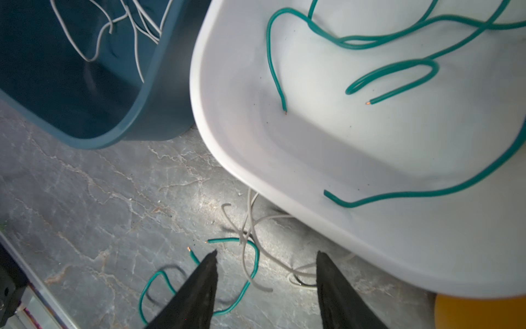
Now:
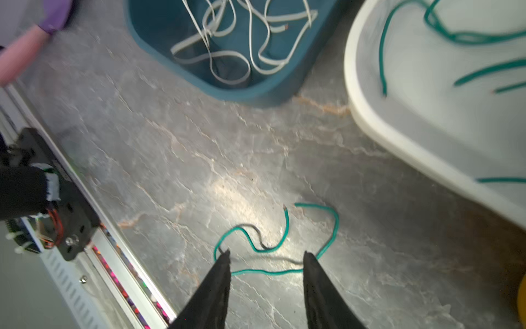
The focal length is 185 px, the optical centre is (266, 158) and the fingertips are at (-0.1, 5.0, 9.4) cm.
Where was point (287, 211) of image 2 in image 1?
[208, 247]
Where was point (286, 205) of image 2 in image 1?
[206, 240]
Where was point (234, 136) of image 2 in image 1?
[148, 171]
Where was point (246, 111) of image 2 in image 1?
[157, 143]
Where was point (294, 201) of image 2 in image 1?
[214, 235]
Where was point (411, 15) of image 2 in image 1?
[299, 25]
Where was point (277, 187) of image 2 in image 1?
[195, 222]
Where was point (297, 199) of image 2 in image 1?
[216, 232]
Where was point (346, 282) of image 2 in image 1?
[274, 317]
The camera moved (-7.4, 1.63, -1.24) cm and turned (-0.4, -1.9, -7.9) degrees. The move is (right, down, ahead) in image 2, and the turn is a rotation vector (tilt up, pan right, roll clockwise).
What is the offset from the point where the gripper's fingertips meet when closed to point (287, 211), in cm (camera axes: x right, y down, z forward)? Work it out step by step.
In image 1: (208, 247)
Lens distortion: small
Without the rotation = (208, 247) rotated by (0.4, 1.9, 7.9) degrees = (203, 236)
Disparity in x = 203 - 287 = -84 px
Pixels from centre = 203 - 266 = -63 px
Depth = (focal length * move right - pixels from centre * move ahead) / disparity = (185 * (-7.4) - (-63) * (-1.24)) / (-84) = (-1369 - 78.12) / (-84) = -1447.12 / (-84) = 17.2 cm
Right of the camera ≈ 2.0 cm
Down from the camera ≈ 4.7 cm
Offset = (right, down, depth) - fingertips = (2.0, 4.7, 17.2) - (-0.1, 5.0, 9.4) = (2.1, -0.3, 7.8) cm
Between the fingers? no
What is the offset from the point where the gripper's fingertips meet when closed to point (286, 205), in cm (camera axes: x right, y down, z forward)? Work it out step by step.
In image 1: (206, 240)
Lens distortion: small
Without the rotation = (206, 240) rotated by (0.4, 1.9, 7.9) degrees = (202, 229)
Disparity in x = 202 - 286 = -84 px
Pixels from centre = 202 - 266 = -64 px
Depth = (focal length * move right - pixels from centre * move ahead) / disparity = (185 * (-7.4) - (-64) * (-1.24)) / (-84) = (-1369 - 79.36) / (-84) = -1448.36 / (-84) = 17.2 cm
Right of the camera ≈ 1.9 cm
Down from the camera ≈ 4.1 cm
Offset = (right, down, depth) - fingertips = (1.9, 4.1, 17.2) - (-0.1, 5.0, 9.4) = (2.0, -0.9, 7.8) cm
Between the fingers? no
